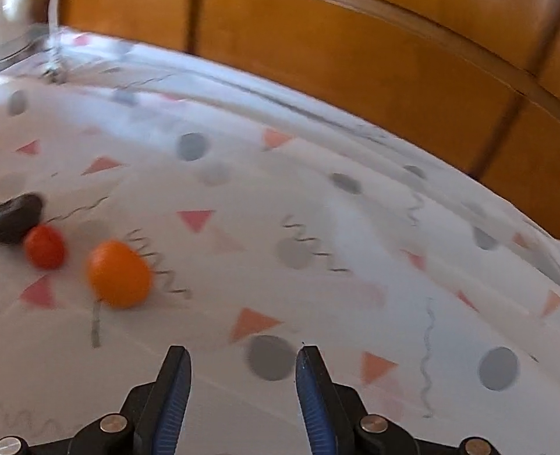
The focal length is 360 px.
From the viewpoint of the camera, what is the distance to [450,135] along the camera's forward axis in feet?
1.212

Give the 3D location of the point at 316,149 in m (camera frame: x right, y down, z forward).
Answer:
(0.033, -0.068, 0.307)

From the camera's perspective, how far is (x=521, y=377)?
0.194m

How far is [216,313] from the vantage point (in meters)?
0.215

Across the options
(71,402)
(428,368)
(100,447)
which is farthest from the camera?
(428,368)

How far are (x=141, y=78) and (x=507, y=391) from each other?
0.488 m

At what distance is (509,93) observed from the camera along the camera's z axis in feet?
1.016

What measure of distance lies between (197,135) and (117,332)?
0.656 feet

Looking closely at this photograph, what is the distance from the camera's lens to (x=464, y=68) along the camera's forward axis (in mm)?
318

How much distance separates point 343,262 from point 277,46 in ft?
0.890

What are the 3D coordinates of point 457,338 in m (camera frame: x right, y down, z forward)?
(0.128, 0.075, 0.223)

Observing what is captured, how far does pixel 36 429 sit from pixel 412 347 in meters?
0.244

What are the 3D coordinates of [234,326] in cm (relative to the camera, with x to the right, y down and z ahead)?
(-2.7, 6.1, 21.3)

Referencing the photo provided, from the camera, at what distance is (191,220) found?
266 millimetres

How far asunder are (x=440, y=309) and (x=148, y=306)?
0.654 ft

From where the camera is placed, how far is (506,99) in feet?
1.033

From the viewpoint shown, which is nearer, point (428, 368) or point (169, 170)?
point (428, 368)

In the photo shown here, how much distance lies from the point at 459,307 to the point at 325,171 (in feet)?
0.523

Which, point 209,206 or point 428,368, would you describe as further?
point 209,206

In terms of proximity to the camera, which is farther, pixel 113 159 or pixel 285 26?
pixel 285 26

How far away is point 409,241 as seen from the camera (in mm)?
287

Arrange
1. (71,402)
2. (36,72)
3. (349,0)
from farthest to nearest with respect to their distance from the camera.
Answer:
(36,72) → (349,0) → (71,402)

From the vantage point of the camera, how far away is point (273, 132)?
309 millimetres
